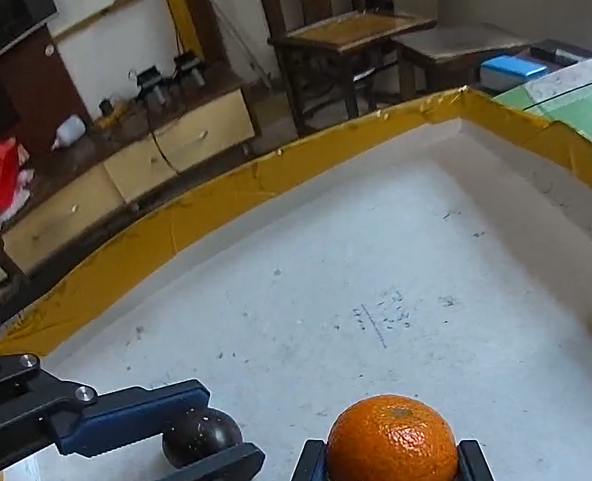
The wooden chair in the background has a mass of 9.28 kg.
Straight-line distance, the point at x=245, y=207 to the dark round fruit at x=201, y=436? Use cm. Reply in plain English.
Straight line: 10.8 centimeters.
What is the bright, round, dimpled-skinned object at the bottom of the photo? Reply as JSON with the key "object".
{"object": "orange"}
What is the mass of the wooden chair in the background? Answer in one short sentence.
The wooden chair has a mass of 9.28 kg.
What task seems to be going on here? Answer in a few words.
Picking up round items with grippers
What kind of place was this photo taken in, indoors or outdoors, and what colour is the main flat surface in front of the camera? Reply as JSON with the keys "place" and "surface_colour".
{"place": "indoors", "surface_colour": "white"}
